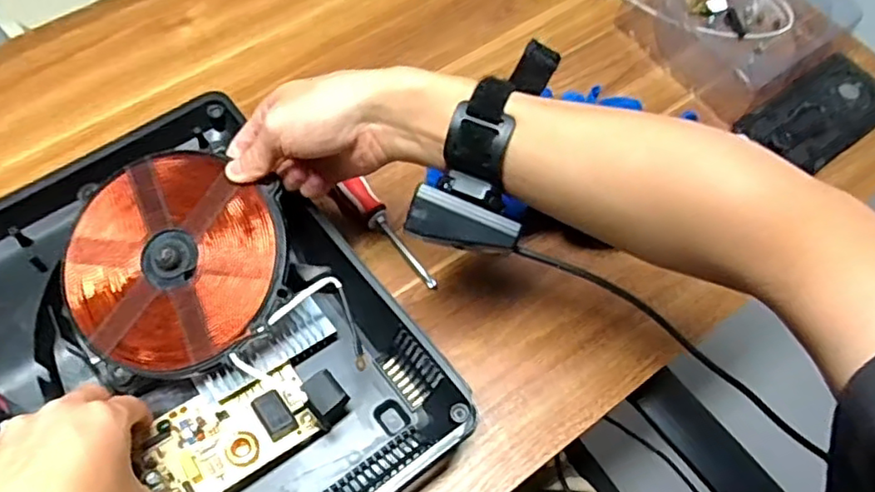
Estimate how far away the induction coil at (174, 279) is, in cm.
42.1
